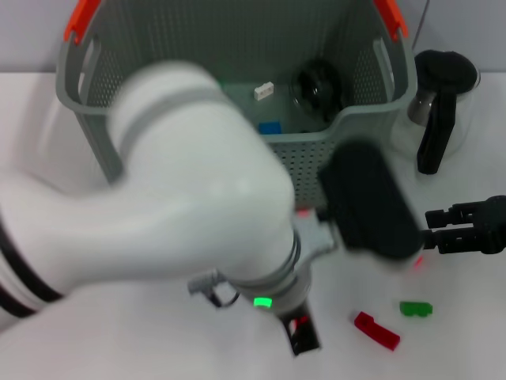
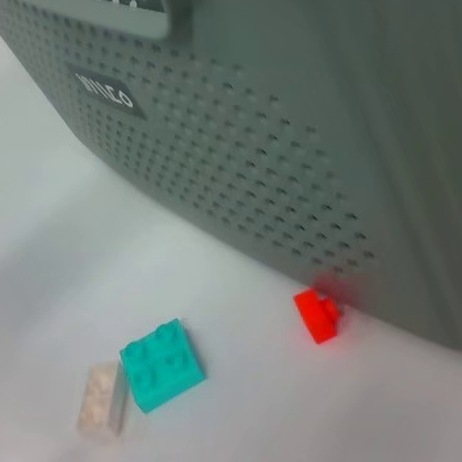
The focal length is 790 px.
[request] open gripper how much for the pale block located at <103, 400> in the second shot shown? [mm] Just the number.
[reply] 21
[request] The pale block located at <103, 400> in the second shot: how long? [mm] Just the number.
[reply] 34
